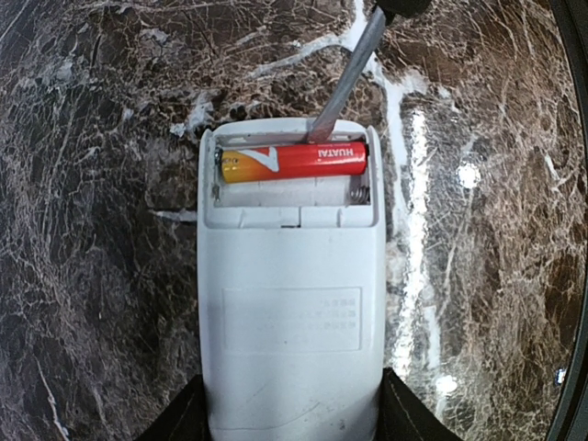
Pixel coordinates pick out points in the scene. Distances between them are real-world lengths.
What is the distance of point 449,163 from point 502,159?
2.4 centimetres

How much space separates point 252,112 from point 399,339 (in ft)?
0.30

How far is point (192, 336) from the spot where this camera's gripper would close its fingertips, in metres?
0.04

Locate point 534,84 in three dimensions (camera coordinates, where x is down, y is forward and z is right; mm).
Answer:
(-60, 99, 109)

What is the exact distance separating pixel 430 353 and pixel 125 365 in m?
0.11

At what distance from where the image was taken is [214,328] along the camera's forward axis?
0.08 metres

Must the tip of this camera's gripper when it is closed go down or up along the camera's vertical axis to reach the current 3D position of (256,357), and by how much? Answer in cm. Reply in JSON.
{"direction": "up", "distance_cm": 1.7}

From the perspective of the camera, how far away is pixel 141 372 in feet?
0.33

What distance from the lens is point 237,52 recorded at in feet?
0.35

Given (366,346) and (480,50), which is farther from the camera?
(480,50)

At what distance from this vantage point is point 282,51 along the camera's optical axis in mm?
105

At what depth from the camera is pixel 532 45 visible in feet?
0.33

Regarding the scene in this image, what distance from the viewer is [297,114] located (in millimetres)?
104

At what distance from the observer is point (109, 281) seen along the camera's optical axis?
0.10m

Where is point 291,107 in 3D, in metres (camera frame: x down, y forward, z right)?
(-0.039, 0.104, 0.002)

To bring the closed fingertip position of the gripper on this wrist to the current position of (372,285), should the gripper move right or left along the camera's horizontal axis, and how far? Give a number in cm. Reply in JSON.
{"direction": "right", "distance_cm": 2.1}

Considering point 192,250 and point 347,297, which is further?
point 192,250

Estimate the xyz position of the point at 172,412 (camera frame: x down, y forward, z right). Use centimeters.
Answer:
(4.9, 6.6, -2.9)

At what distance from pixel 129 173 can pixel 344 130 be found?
7.8cm

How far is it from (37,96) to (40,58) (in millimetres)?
25

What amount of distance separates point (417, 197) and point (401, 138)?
21 millimetres

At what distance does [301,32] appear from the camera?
0.346 feet

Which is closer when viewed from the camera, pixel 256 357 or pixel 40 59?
pixel 256 357

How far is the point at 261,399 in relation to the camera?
0.260 feet

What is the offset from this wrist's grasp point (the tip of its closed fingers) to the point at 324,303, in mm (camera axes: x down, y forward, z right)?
(-32, -12, 8)
